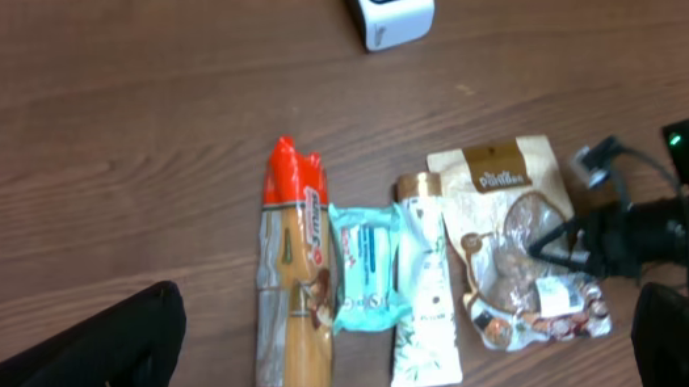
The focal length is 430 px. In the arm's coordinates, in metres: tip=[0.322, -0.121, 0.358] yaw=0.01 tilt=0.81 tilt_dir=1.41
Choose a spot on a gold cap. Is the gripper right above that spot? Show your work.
Gold cap: pixel (419, 185)
Going straight down, the gripper lands at: (335, 305)
Error right in the image ≈ 0.078 m
Error up in the image ≈ 0.120 m
Image right, in the arm's axes = (cos(yaw), sin(yaw)) = (cos(0.01), sin(0.01)) = (1.000, 0.010)
Image up, in the arm's axes = (-sin(yaw), cos(yaw)) = (-0.010, 1.000)
Move = error right × image right + error up × image up = 0.078 × (1.000, 0.010) + 0.120 × (-0.010, 1.000) = (0.077, 0.121) m
New position = tip + move = (0.322, -0.121) + (0.077, 0.121) = (0.399, 0.000) m
Length of the move = √(0.077² + 0.121²) = 0.143 m
Lined up (within 0.02 m)? 0.143 ≥ 0.02, so no
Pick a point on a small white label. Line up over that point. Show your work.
Small white label: pixel (562, 301)
Going straight down, the gripper lands at: (335, 305)
Error right in the image ≈ 0.252 m
Error up in the image ≈ 0.007 m
Image right, in the arm's axes = (cos(yaw), sin(yaw)) = (cos(0.01), sin(0.01)) = (1.000, 0.010)
Image up, in the arm's axes = (-sin(yaw), cos(yaw)) = (-0.010, 1.000)
Move = error right × image right + error up × image up = 0.252 × (1.000, 0.010) + 0.007 × (-0.010, 1.000) = (0.252, 0.010) m
New position = tip + move = (0.322, -0.121) + (0.252, 0.010) = (0.574, -0.111) m
Length of the move = √(0.252² + 0.010²) = 0.252 m
Lined up before the move (within 0.02 m)? 0.252 ≥ 0.02, so no
